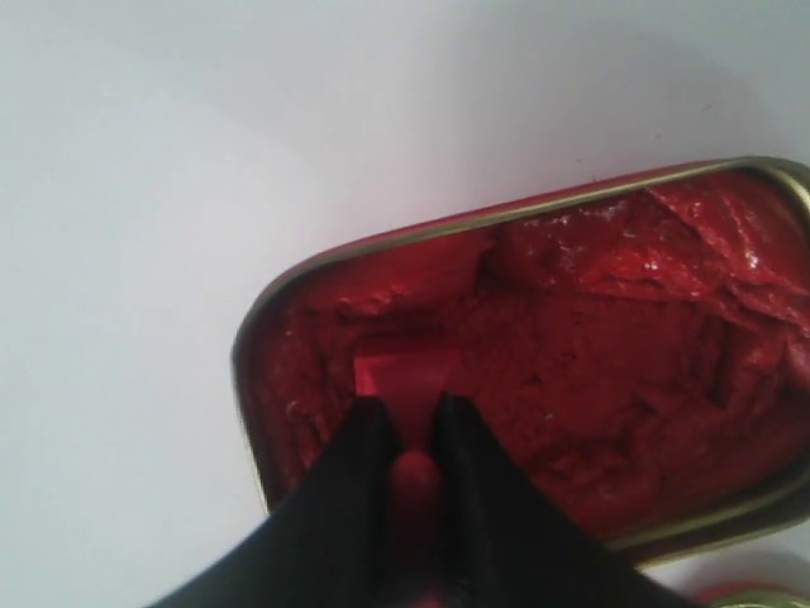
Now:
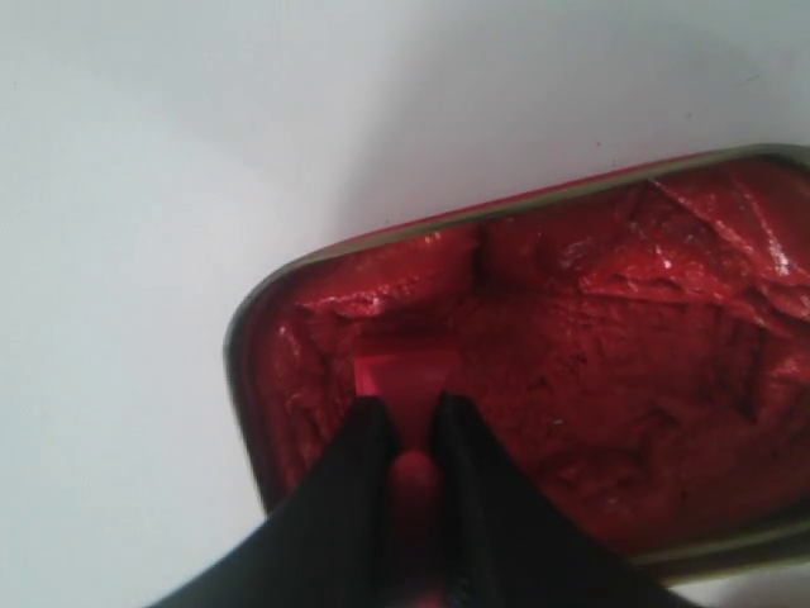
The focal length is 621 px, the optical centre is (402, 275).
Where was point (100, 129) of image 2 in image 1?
[134, 145]
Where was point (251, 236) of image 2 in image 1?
[271, 243]
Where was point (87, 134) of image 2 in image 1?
[122, 150]
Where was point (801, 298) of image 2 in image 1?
[769, 295]
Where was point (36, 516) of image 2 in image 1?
[60, 506]
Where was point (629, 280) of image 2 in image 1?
[619, 280]
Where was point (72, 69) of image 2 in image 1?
[110, 90]
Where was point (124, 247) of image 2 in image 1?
[153, 253]
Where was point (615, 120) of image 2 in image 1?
[602, 143]
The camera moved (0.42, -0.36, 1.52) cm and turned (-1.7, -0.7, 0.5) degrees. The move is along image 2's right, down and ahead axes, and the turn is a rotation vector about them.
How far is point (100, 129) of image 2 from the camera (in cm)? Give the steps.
In image 1: (134, 145)
Lens distortion: small
Without the rotation = (134, 145) rotated by (1.7, 0.7, -0.5) degrees = (140, 129)
Disparity in x = 140 - 100 = 40 px
Pixels from centre = 140 - 402 = -262 px
Depth = (focal length · move right - pixels from centre · move ahead) / disparity = (621 · 0.42 - (-262) · 1.52) / 40 = (260.82 - (-398.24)) / 40 = 659.06 / 40 = 16.5 cm
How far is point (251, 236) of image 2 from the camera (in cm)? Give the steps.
In image 1: (271, 243)
Lens distortion: small
Without the rotation = (271, 243) rotated by (1.7, 0.7, -0.5) degrees = (278, 226)
Disparity in x = 278 - 251 = 27 px
Pixels from centre = 278 - 402 = -124 px
Depth = (focal length · move right - pixels from centre · move ahead) / disparity = (621 · 0.42 - (-124) · 1.52) / 27 = (260.82 - (-188.48)) / 27 = 449.3 / 27 = 16.6 cm
